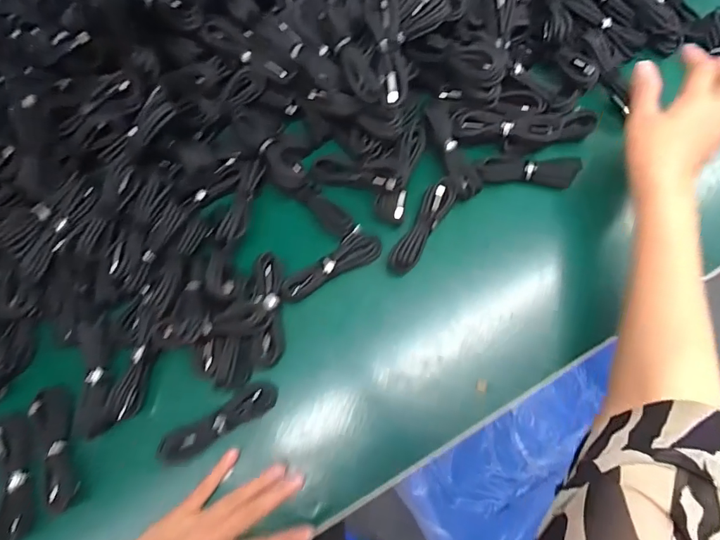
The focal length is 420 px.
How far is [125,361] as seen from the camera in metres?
0.409

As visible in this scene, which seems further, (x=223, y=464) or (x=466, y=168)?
(x=466, y=168)

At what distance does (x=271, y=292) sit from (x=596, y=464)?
31.0 cm

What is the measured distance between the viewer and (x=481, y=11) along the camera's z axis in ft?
1.476

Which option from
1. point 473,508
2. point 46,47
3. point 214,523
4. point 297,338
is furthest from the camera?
point 473,508

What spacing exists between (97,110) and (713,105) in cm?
58.2

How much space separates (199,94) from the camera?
442mm

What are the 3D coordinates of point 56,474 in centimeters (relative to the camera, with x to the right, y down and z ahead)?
(-28.1, 18.9, 39.1)

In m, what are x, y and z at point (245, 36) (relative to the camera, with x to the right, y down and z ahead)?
(-0.120, -0.244, 0.438)

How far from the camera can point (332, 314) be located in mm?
786

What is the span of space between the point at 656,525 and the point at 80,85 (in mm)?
620

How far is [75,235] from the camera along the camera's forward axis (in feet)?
1.309

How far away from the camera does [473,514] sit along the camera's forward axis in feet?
3.415

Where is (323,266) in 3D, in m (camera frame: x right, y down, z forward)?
(-0.038, -0.004, 0.436)

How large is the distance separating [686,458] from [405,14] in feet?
1.451

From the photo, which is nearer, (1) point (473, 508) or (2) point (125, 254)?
(2) point (125, 254)

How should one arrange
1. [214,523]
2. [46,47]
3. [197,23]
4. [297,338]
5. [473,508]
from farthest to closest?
[473,508] → [297,338] → [46,47] → [197,23] → [214,523]

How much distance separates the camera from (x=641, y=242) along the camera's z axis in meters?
0.364

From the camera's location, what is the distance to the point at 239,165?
0.469m

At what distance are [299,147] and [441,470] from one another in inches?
35.37

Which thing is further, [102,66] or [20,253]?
[102,66]

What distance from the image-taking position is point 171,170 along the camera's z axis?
0.452 metres

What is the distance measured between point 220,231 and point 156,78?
186mm
